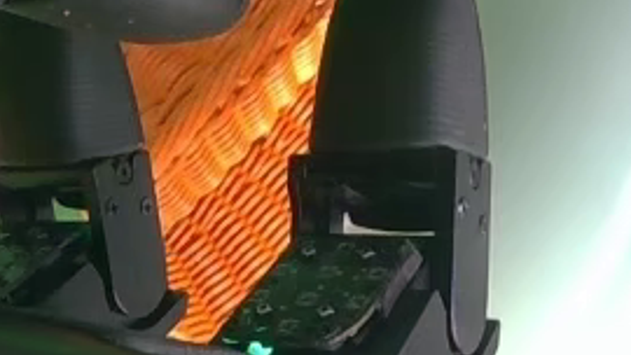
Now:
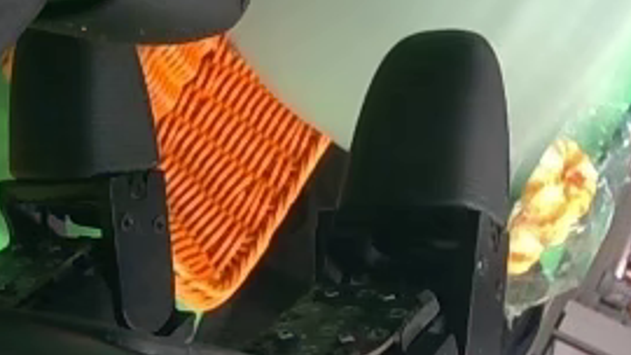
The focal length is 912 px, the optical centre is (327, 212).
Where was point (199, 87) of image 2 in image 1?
[245, 171]
